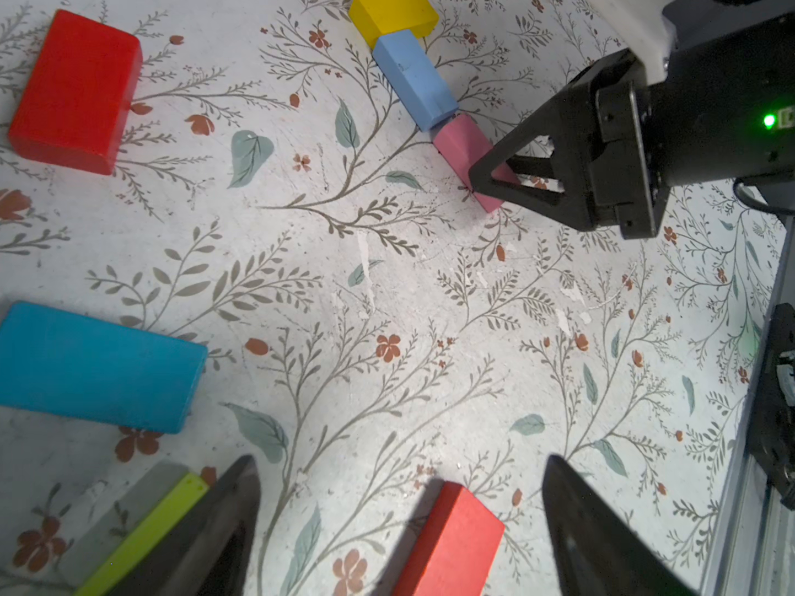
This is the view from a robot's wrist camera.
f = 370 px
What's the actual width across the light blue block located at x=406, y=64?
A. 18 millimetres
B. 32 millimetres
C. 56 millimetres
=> B
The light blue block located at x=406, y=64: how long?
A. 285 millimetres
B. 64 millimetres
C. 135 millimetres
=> B
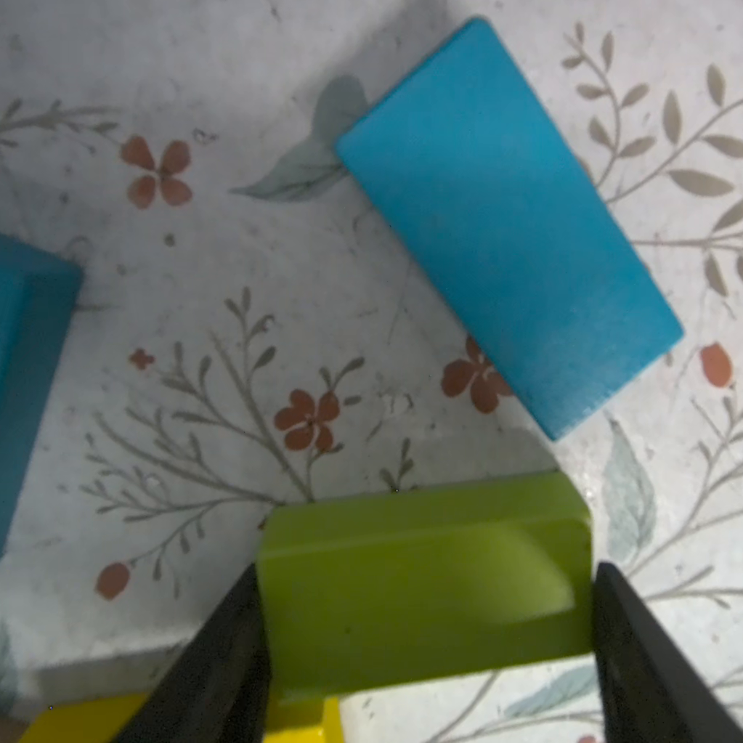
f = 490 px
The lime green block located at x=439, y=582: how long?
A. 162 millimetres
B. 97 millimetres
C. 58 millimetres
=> C
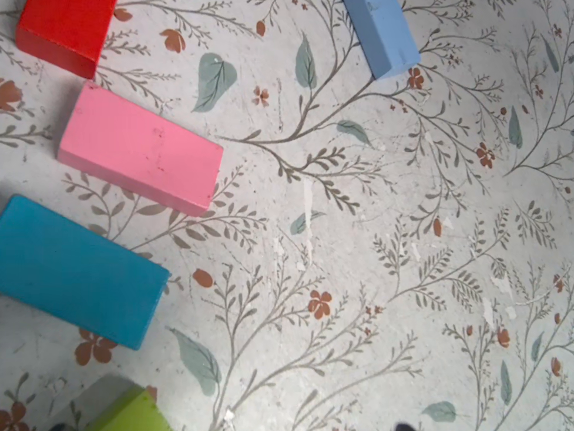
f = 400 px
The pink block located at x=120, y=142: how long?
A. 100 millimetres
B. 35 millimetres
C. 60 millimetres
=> C
